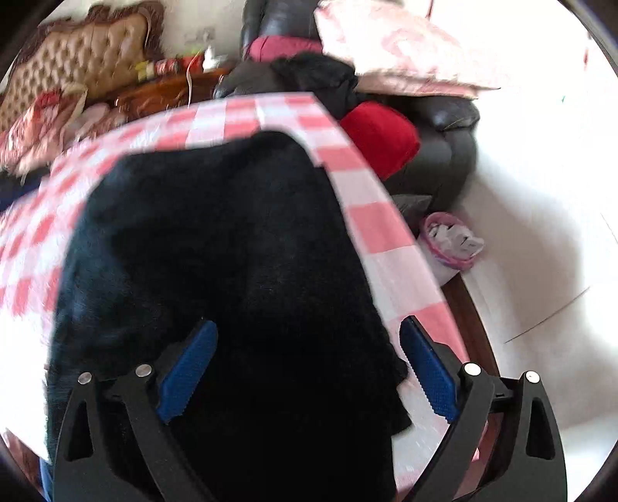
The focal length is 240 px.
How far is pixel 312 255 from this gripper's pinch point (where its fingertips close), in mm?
40

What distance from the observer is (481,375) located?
0.196ft

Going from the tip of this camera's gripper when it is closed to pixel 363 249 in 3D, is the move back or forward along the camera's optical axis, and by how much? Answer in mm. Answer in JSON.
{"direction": "forward", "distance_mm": 67}

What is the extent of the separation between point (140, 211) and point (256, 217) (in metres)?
0.094

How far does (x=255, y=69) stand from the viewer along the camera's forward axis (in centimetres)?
58.4

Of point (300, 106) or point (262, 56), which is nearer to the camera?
point (300, 106)

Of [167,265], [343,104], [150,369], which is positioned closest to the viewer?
[150,369]

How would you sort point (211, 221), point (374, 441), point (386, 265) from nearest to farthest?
point (374, 441) < point (211, 221) < point (386, 265)

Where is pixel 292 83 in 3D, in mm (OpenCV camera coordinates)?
(-56, -499, 556)

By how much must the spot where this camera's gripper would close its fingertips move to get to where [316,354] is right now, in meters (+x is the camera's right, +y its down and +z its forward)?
(0.001, 0.013, -0.014)

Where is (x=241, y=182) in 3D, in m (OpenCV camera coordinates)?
(-0.055, -0.058, 0.176)

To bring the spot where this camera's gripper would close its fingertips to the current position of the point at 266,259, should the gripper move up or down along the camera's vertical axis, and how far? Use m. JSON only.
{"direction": "up", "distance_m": 0.035}

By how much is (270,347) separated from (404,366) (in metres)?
0.088

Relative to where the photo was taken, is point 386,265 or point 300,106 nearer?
point 386,265

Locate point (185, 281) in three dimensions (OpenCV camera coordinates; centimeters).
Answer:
(-7.6, 1.5, 12.9)

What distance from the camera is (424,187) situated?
2.383ft

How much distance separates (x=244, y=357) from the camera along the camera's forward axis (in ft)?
0.368

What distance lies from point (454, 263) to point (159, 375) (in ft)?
2.725

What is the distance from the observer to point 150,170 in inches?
6.54

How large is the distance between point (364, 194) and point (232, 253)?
0.152 meters

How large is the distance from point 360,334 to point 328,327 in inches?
0.75

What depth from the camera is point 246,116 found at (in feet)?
1.090

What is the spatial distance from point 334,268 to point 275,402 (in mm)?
82

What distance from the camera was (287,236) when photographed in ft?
0.491

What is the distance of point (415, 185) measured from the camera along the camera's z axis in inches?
28.03

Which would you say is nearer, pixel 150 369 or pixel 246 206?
pixel 150 369

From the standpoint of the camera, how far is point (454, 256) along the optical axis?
70.9 cm
